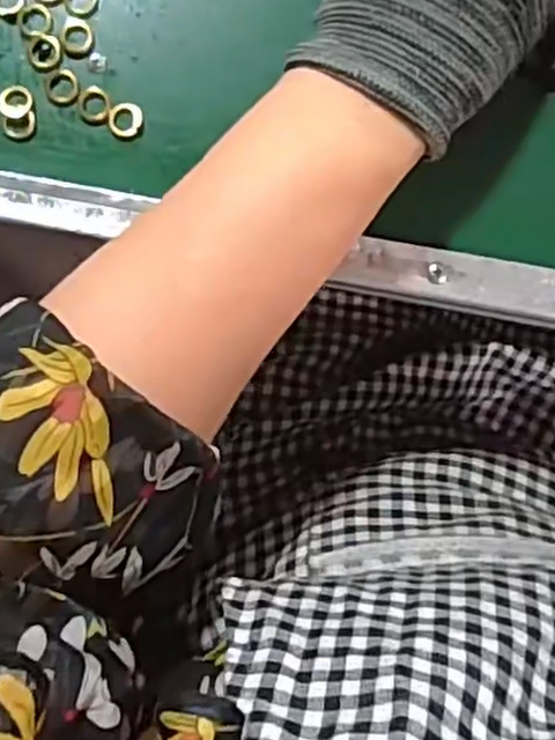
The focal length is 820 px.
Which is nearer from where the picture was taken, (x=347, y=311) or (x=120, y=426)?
(x=120, y=426)

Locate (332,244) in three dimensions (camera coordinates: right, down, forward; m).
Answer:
(0.017, -0.041, 0.259)

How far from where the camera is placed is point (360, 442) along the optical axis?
45.6 cm

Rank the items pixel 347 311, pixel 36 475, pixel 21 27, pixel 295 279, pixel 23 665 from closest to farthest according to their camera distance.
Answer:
pixel 23 665 → pixel 36 475 → pixel 295 279 → pixel 21 27 → pixel 347 311

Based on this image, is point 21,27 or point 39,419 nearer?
point 39,419

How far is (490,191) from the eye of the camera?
0.308 meters

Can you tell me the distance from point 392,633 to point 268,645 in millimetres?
39

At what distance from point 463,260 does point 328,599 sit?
13.0cm

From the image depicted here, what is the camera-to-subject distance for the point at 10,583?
0.236m

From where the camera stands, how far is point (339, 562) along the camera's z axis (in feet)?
1.172

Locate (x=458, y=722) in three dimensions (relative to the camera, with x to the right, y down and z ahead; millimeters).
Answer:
(49, 94, 236)

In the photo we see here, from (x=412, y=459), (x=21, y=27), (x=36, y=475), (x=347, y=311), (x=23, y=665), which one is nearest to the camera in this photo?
(x=23, y=665)

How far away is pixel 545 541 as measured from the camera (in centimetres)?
36.3

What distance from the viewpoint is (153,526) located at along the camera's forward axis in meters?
0.258

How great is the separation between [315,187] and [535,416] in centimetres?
29.5

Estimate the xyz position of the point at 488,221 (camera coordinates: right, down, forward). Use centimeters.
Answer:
(8.0, -5.8, 30.9)

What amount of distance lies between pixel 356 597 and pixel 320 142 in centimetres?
15.3

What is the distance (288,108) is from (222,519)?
0.235 m

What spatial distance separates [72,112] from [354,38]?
0.356ft

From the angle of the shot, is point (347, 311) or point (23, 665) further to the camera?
point (347, 311)

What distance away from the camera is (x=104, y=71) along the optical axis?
0.290m

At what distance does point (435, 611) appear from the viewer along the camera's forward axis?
28.0 cm

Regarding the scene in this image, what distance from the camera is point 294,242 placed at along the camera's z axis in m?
0.251
